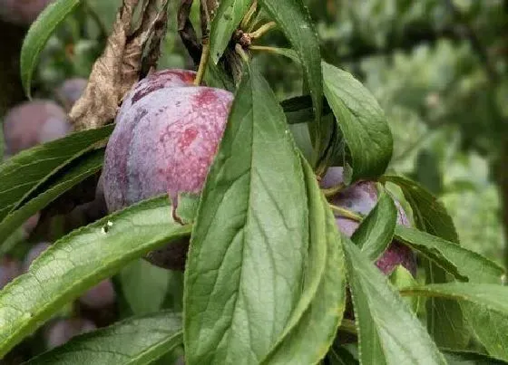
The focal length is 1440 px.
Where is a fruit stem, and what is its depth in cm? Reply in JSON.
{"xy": [202, 62], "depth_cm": 40.7}
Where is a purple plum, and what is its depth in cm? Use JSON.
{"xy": [164, 146], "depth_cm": 37.5}
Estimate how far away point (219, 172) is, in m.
0.358
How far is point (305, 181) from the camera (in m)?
0.374
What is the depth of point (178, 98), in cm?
38.2
